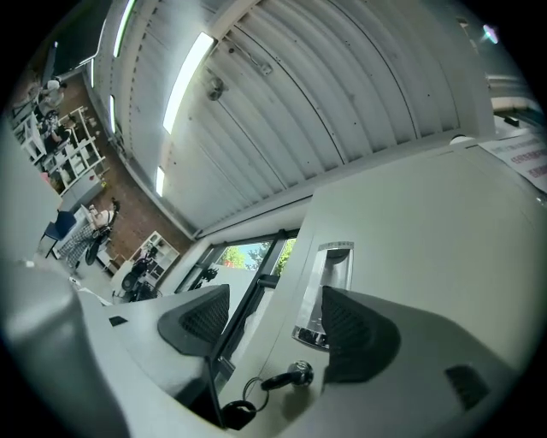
- How far does point (224, 189) sit from point (232, 229)? (in m) Number only.
= 0.74
- Distance from camera to point (334, 178): does it exceed 0.8 m? Yes or no?
= yes
- What's the distance from my viewpoint to point (232, 229)? (in m) Number only.
= 2.33
- closer one? point (217, 251) / point (300, 221)
= point (300, 221)
- Depth estimate for point (224, 189), please. (in m) Number only.
= 2.10
- How much is the distance from point (217, 251) to point (212, 328)? (in m) Number only.
= 3.17
